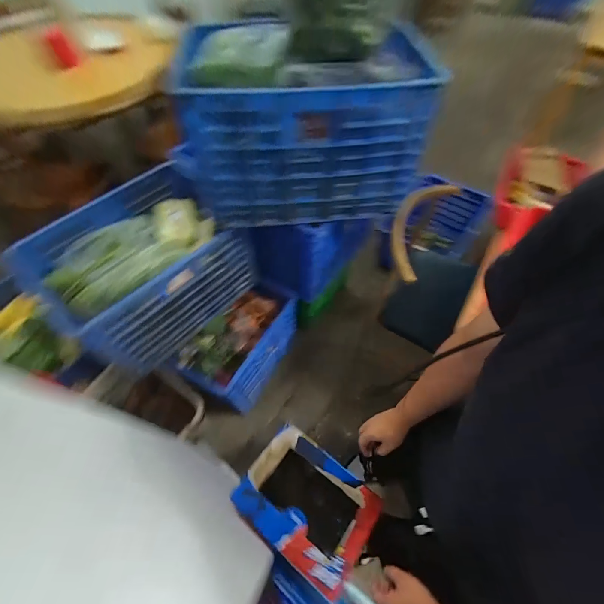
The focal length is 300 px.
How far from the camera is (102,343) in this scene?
2.726 ft

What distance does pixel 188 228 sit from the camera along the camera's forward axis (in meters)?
1.054

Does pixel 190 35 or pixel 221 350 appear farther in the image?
pixel 221 350

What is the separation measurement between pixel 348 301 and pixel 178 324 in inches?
33.48

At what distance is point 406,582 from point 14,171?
211.0 centimetres

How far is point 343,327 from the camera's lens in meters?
1.560

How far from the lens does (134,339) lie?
2.869ft

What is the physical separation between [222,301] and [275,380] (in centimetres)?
50.2

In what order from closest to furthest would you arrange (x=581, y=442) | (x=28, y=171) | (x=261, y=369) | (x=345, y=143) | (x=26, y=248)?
(x=581, y=442)
(x=345, y=143)
(x=26, y=248)
(x=261, y=369)
(x=28, y=171)

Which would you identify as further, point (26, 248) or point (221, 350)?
point (221, 350)

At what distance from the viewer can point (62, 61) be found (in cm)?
170.7

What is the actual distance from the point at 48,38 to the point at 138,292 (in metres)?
1.781

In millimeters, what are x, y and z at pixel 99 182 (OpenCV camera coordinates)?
(-1095, -649, 1644)

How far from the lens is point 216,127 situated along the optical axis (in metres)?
0.648

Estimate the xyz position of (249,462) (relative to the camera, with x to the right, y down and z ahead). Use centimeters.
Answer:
(-21.3, 64.3, 121.9)

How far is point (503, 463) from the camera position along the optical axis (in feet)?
1.284

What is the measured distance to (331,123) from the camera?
2.143ft

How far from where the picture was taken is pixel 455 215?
176.8cm

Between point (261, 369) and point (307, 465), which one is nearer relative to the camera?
point (307, 465)

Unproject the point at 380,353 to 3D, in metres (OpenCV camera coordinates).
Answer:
(0.406, 0.264, 1.567)

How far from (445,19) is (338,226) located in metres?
1.529

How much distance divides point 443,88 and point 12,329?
158.3 centimetres

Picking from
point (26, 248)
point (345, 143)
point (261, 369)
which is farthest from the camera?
point (261, 369)
